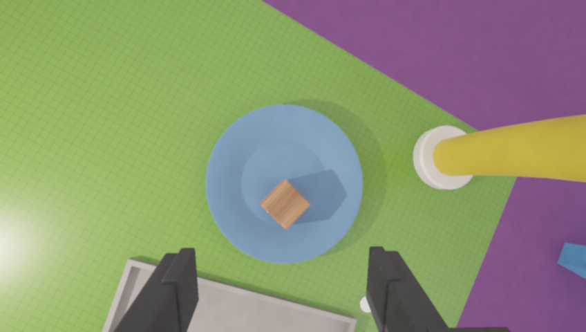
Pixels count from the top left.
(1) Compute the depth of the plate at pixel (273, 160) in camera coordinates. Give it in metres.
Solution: 0.439 m.
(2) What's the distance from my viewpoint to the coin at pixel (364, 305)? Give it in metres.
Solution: 0.447 m.
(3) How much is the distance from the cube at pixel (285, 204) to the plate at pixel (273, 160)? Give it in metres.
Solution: 0.071 m.
